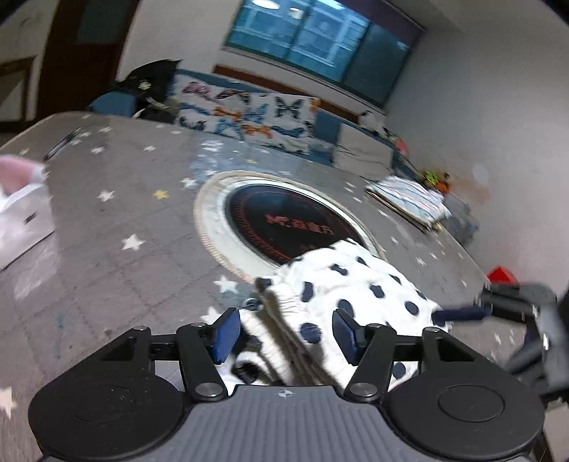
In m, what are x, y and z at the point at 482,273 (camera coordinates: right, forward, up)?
(0.576, 0.627, -0.066)

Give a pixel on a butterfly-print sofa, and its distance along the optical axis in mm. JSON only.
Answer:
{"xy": [249, 114], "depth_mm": 1741}

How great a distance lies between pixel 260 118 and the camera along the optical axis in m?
1.781

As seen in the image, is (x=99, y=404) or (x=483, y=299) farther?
(x=483, y=299)

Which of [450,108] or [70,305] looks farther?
[450,108]

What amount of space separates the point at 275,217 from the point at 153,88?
151.1 centimetres

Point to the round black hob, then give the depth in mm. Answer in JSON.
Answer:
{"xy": [292, 220], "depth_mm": 406}

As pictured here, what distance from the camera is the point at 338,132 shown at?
2.110m

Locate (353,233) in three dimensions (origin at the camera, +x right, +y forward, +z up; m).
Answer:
(0.117, 0.458, 0.031)

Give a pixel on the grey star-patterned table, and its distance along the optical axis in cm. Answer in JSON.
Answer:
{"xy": [107, 231], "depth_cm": 23.2}

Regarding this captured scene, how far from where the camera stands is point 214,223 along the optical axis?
32.1 centimetres

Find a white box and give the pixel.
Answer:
[25, 220]

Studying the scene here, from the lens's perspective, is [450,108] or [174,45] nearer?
[174,45]

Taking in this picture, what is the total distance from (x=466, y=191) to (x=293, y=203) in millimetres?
2105

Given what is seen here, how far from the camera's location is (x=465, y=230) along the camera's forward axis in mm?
1702

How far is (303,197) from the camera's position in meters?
0.495

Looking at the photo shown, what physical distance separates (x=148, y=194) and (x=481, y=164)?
238.2 cm

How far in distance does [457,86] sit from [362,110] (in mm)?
1150

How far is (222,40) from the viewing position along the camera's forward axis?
4.984 feet

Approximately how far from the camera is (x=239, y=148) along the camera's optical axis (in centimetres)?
56.6

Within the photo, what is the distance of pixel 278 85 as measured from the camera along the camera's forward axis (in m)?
2.142
